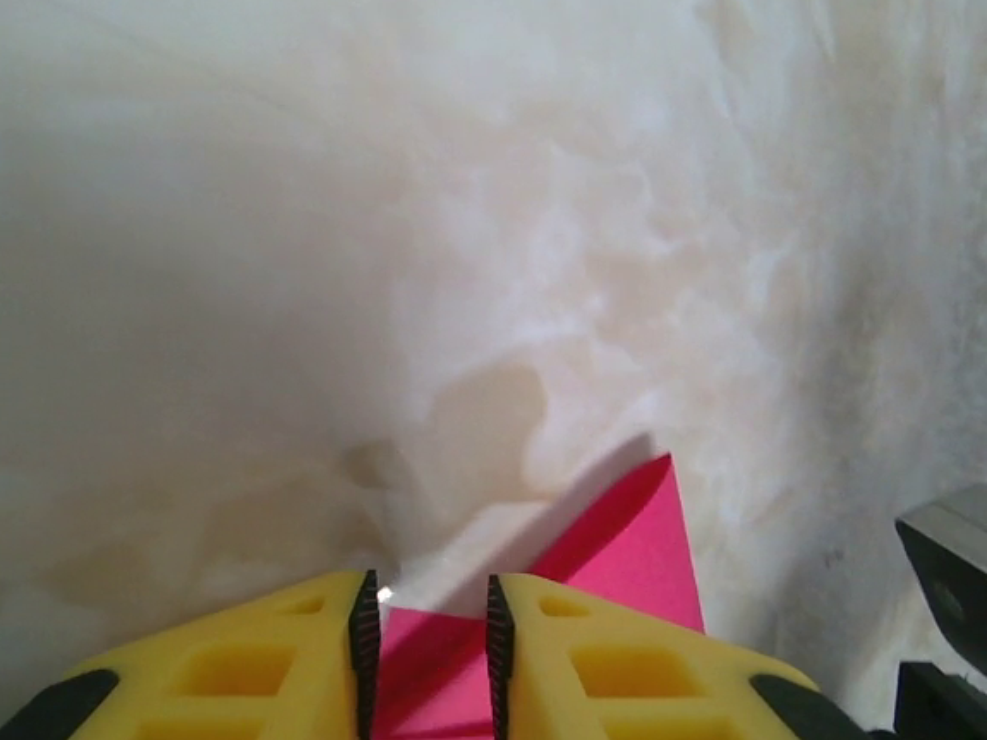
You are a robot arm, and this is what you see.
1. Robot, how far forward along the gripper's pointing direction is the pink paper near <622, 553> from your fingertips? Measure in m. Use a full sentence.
Ignoring sideways offset, the pink paper near <622, 553> is ahead of the fingertips along the gripper's pointing direction by 0.025 metres.
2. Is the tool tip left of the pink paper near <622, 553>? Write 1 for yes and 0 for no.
1
